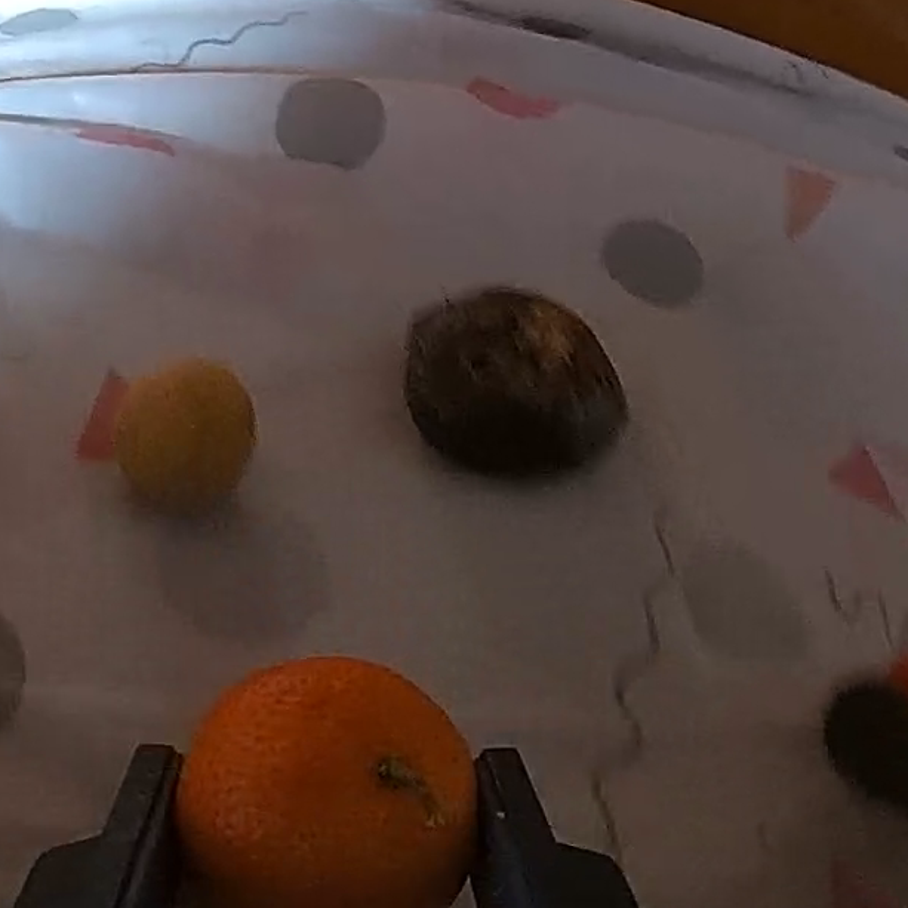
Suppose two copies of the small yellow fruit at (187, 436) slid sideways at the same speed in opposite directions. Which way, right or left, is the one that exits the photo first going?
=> left
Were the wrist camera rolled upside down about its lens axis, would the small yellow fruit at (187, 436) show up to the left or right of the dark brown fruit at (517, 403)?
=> right
